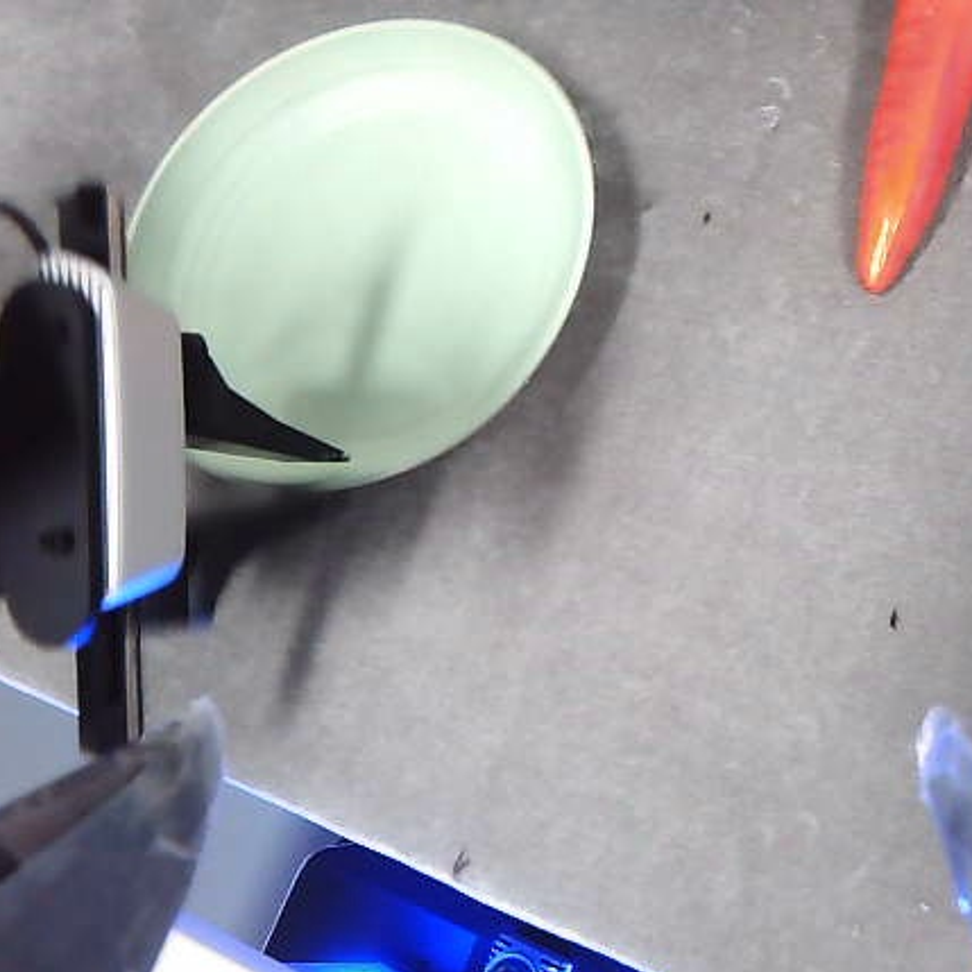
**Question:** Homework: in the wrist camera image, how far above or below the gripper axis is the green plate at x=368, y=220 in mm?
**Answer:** 43 millimeters up.

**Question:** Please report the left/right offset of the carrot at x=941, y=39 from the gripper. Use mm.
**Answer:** 120 millimeters to the right.

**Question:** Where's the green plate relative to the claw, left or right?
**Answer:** Left.

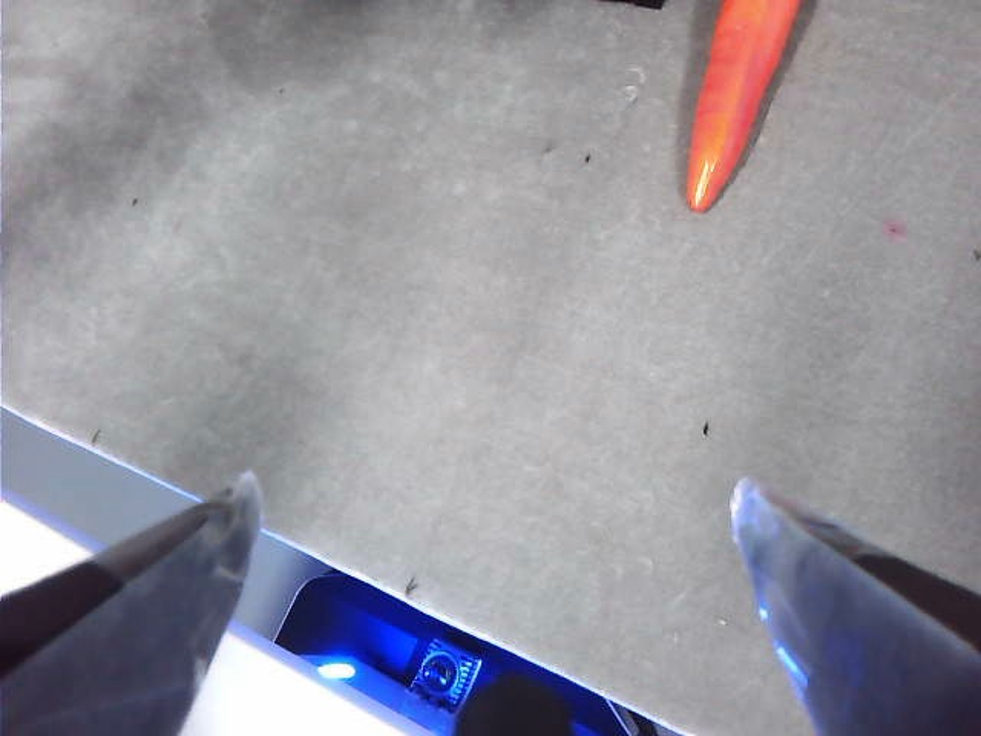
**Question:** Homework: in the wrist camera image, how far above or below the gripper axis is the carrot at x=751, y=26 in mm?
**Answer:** 105 millimeters up.

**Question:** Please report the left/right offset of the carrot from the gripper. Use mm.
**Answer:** 125 millimeters to the right.

